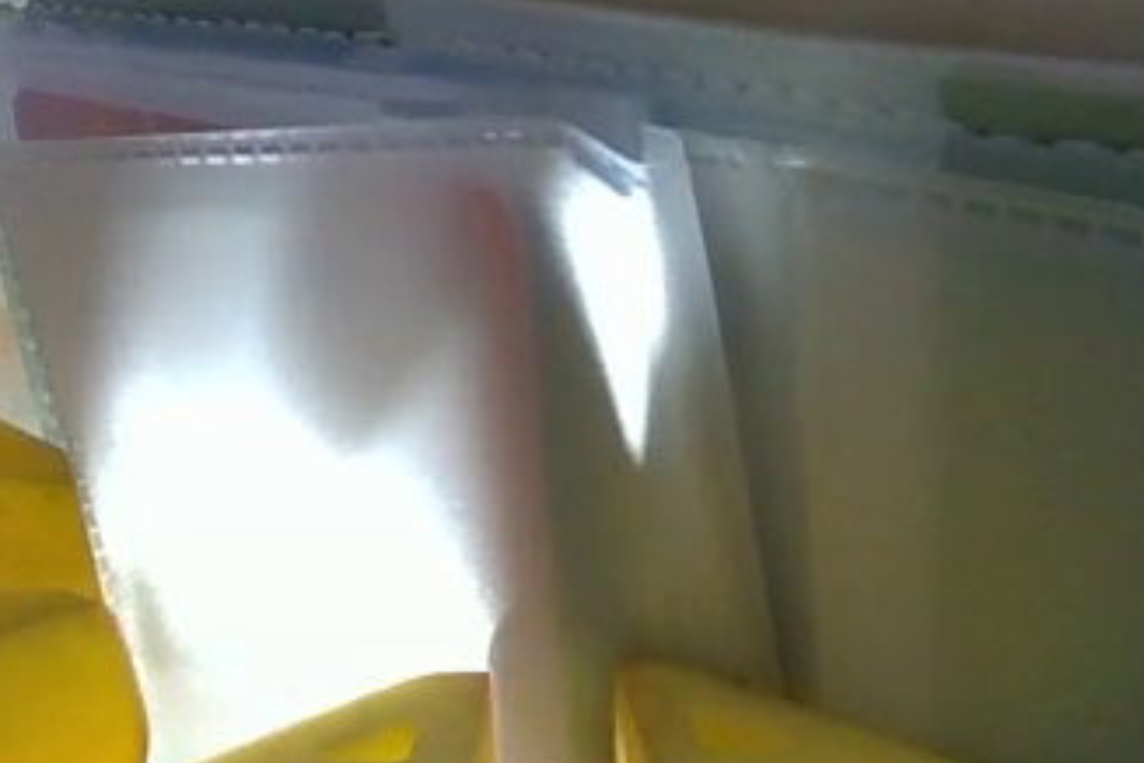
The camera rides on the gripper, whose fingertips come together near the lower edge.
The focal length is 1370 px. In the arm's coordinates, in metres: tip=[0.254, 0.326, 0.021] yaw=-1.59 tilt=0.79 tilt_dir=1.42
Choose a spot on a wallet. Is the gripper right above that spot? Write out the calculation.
Wallet: at (1142, 439)
Going straight down, the gripper lands at: (560, 732)
Gap right in the picture ≈ 0.034 m
Gap up in the picture ≈ 0.035 m
Picture right, in the arm's axes = (cos(yaw), sin(yaw)) = (cos(-1.59), sin(-1.59)) = (-0.019, -1.000)
Picture up, in the arm's axes = (-sin(yaw), cos(yaw)) = (1.000, -0.019)
Move = gap right · picture right + gap up · picture up = 0.034 · (-0.019, -1.000) + 0.035 · (1.000, -0.019) = (0.034, -0.035) m
Target = tip + move = (0.254, 0.326) + (0.034, -0.035) = (0.288, 0.291) m
Distance to move = √(0.034² + (-0.035)²) = 0.049 m
Lined up (within 0.02 m)? 0.049 ≥ 0.02, so no
